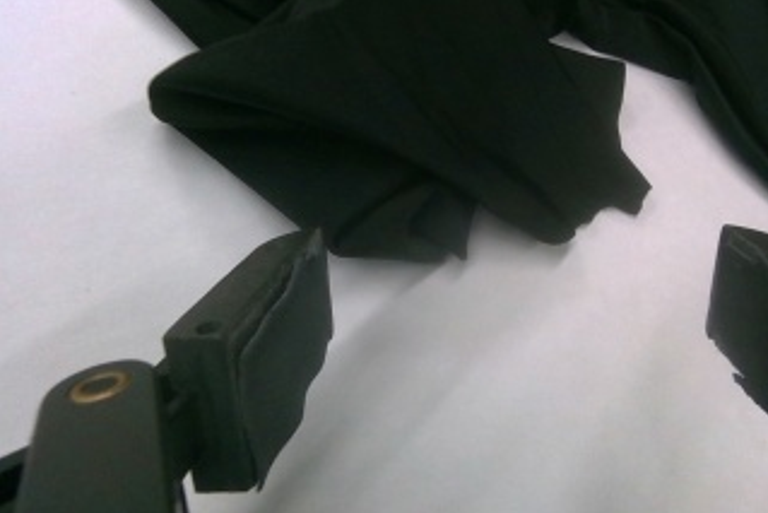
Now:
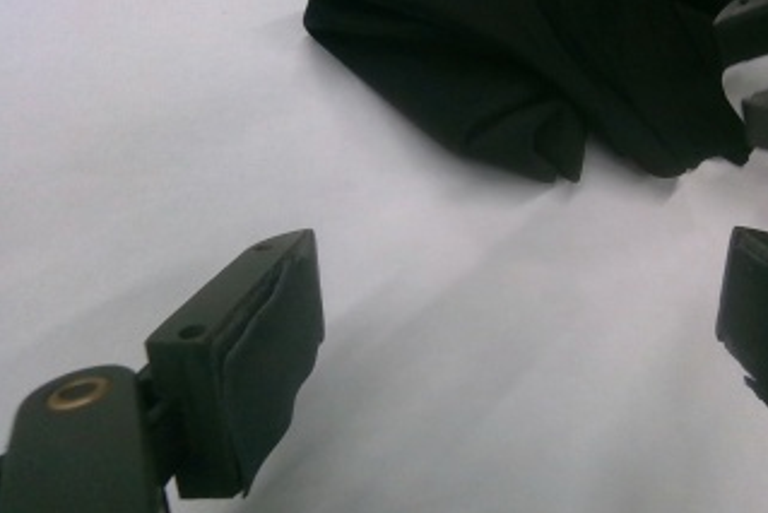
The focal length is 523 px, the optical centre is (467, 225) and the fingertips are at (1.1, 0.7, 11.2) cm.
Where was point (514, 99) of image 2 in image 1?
[386, 188]
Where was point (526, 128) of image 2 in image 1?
[402, 216]
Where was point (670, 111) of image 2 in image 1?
[559, 173]
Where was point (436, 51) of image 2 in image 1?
[306, 135]
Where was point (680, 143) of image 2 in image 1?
[570, 202]
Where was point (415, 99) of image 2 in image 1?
[285, 189]
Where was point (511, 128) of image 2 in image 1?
[387, 218]
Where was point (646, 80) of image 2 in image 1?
[531, 145]
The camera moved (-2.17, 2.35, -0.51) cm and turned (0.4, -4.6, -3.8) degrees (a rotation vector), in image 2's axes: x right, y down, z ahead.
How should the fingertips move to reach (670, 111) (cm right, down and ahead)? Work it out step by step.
Same point in image 1: (559, 173)
Lens distortion: small
With the camera's turn undone = (559, 173) rotated by (-0.4, 4.6, 3.8) degrees = (606, 184)
Shift in y = 184 - 111 = 73 px
Pixels from centre = 184 - 225 = -41 px
Depth = (focal length * move down - pixels from centre * move ahead) / shift = (523 * 2.35 - (-41) * (-0.51)) / 73 = (1229.05 - 20.91) / 73 = 1208.14 / 73 = 16.5 cm
Right of the camera = (x - centre x) * depth / focal length = (670 - 467) * 16.5 / 523 = 6.4 cm
Down from the camera = (y - centre y) * depth / focal length = (111 - 225) * 16.5 / 523 = -3.6 cm
From the fingertips = (right, down, depth) - fingertips = (6.4, -3.6, 16.5) - (1.1, 0.7, 11.2) = (5.3, -4.3, 5.3) cm
Between the fingers? no
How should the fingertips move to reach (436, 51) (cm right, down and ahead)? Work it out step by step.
Same point in image 1: (306, 135)
Lens distortion: small
With the camera's turn undone = (306, 135) rotated by (-0.4, 4.6, 3.8) degrees = (357, 132)
Shift in y = 132 - 51 = 81 px
Pixels from centre = 132 - 225 = -93 px
Depth = (focal length * move down - pixels from centre * move ahead) / shift = (523 * 2.35 - (-93) * (-0.51)) / 81 = (1229.05 - 47.43) / 81 = 1181.62 / 81 = 14.6 cm
Right of the camera = (x - centre x) * depth / focal length = (436 - 467) * 14.6 / 523 = -0.9 cm
Down from the camera = (y - centre y) * depth / focal length = (51 - 225) * 14.6 / 523 = -4.9 cm
From the fingertips = (right, down, depth) - fingertips = (-0.9, -4.9, 14.6) - (1.1, 0.7, 11.2) = (-2.0, -5.6, 3.4) cm
Between the fingers? no
